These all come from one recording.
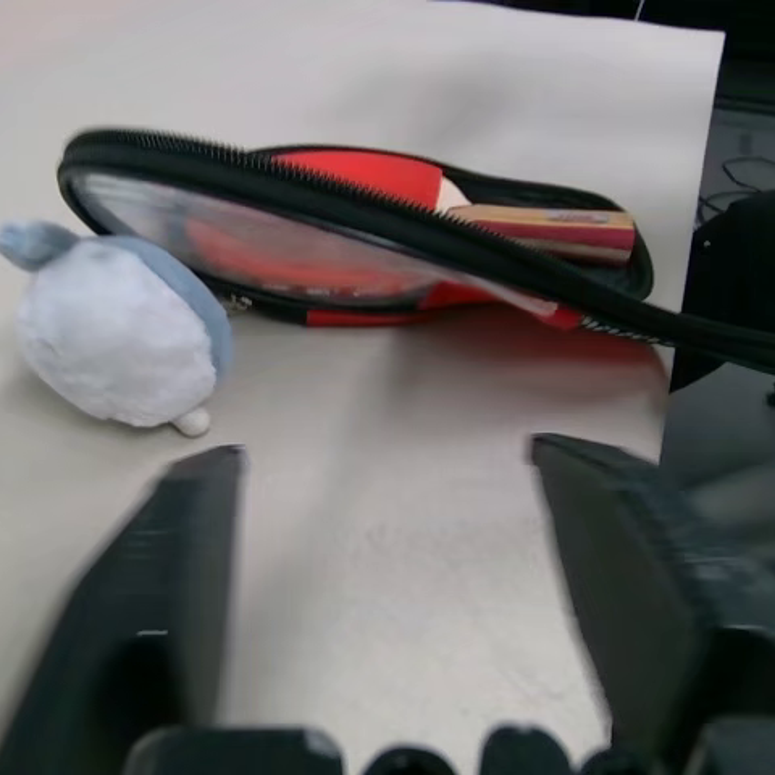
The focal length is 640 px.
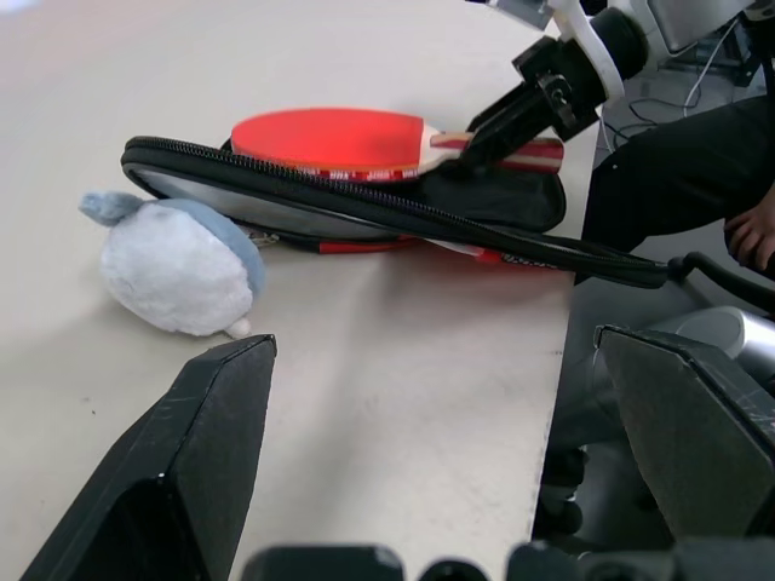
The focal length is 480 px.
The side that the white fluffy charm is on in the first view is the left.
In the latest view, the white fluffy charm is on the left.
